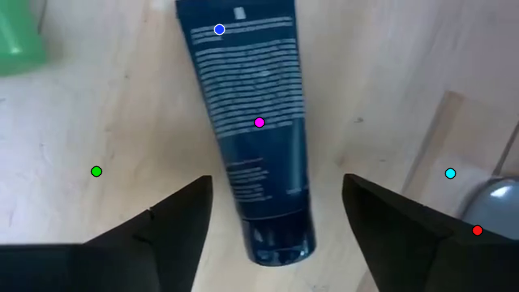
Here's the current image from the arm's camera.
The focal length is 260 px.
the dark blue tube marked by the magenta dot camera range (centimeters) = 9
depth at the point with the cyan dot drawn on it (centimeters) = 13
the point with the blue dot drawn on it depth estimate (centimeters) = 9
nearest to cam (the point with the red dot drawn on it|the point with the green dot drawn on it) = point with the red dot drawn on it
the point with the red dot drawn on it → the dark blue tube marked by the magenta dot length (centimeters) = 7
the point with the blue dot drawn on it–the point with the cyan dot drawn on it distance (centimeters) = 13
